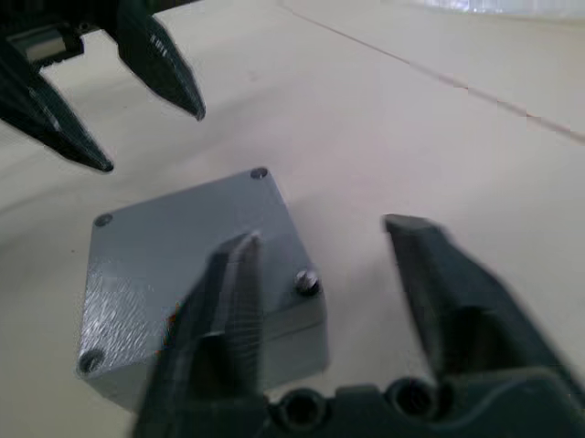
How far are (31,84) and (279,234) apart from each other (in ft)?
0.319

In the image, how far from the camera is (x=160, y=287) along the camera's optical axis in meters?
0.109

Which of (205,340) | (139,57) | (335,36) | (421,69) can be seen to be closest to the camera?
(205,340)

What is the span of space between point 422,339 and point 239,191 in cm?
8.6

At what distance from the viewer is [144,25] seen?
148 mm

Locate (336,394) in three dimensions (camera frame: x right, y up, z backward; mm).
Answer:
(8, -32, -64)

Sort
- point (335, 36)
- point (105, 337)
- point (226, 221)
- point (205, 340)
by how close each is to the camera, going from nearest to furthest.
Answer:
point (205, 340)
point (105, 337)
point (226, 221)
point (335, 36)

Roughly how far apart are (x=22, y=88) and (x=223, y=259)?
95 millimetres

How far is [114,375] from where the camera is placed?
3.88 inches

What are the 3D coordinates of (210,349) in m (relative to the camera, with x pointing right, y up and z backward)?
(-0.016, -0.025, -0.067)

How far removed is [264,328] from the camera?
4.11 inches

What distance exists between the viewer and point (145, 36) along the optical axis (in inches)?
5.79

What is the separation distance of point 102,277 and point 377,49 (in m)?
0.349

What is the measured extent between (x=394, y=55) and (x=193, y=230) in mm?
308

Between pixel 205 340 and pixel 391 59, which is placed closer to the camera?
pixel 205 340

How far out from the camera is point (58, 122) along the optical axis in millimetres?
121

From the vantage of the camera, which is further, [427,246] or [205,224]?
[205,224]

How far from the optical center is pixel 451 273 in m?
0.071

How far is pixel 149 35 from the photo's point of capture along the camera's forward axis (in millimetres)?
147

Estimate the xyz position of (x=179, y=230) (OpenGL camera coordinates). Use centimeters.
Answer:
(-4.0, -0.5, -12.4)

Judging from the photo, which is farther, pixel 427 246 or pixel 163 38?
pixel 163 38

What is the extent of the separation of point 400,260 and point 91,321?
0.305 feet

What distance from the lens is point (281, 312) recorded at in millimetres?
101
